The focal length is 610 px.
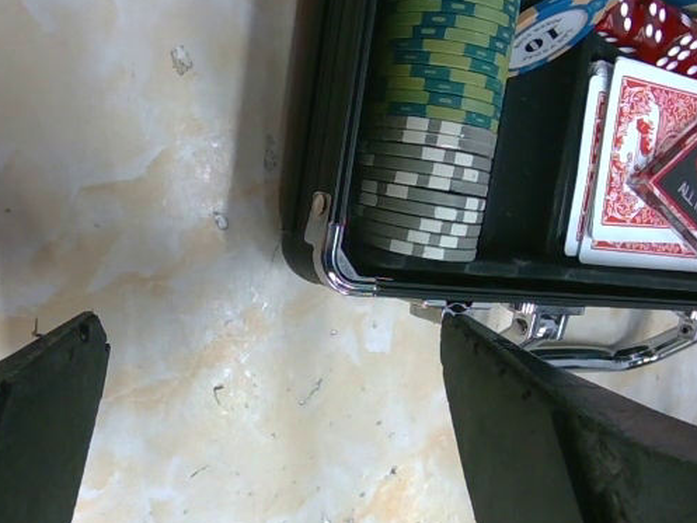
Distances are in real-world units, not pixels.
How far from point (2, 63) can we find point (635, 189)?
0.214 metres

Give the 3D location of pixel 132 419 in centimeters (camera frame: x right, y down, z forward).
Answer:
(-6.4, 4.7, 17.4)

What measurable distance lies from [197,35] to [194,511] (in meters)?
0.147

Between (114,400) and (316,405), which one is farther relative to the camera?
(316,405)

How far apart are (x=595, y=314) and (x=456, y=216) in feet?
0.501

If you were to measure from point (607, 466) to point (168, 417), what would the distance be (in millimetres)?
135

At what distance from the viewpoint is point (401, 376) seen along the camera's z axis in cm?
23.1

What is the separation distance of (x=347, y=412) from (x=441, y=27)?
0.132 meters

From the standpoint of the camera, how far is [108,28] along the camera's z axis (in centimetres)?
15.1

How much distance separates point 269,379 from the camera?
19.8 centimetres

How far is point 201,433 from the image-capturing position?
188mm

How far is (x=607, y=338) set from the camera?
29.7cm

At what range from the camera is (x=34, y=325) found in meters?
0.153

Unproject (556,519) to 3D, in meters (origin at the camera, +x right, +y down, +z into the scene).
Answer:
(0.030, 0.038, 0.094)

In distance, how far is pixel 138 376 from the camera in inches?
6.80

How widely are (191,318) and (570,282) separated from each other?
12.9 cm

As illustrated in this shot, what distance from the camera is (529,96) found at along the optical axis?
221mm

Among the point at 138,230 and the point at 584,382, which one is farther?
the point at 138,230

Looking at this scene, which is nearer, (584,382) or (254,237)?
(584,382)

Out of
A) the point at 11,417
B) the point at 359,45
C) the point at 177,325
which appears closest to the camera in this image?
the point at 11,417

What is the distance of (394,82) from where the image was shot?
0.161 metres

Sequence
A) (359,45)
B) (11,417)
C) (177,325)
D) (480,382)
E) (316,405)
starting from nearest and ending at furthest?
(11,417)
(480,382)
(359,45)
(177,325)
(316,405)

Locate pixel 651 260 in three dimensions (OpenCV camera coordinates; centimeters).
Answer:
(11.5, -0.1, 24.9)
